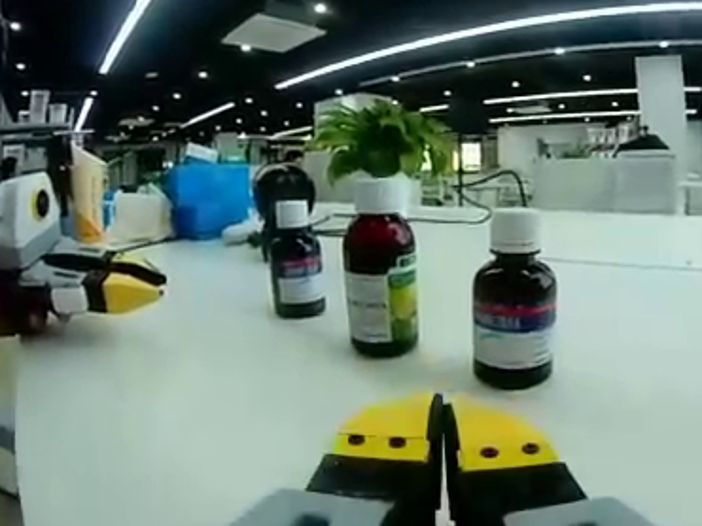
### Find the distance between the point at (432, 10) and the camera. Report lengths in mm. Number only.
3542

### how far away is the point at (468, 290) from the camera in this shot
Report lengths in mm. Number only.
392

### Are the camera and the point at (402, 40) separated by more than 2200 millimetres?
yes

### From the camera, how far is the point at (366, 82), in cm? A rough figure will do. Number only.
549

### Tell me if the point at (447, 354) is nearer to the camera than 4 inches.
no

